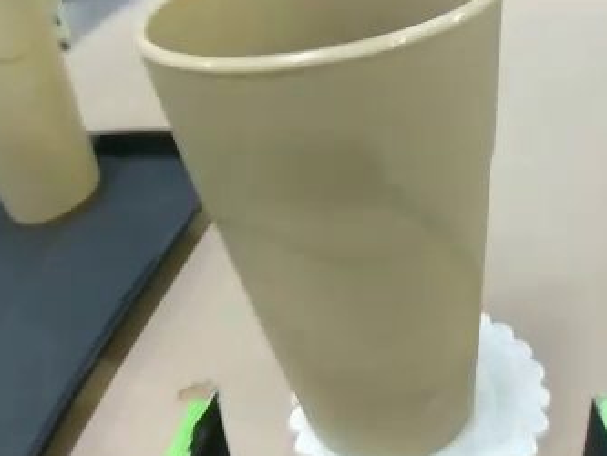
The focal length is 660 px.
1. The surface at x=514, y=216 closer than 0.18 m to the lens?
No
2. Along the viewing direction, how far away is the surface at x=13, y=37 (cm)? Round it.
32 cm
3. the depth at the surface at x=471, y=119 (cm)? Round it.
14 cm
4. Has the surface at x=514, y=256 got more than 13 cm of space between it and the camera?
Yes
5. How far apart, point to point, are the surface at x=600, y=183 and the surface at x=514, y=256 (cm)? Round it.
7 cm
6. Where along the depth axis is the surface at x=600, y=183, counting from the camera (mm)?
313 mm
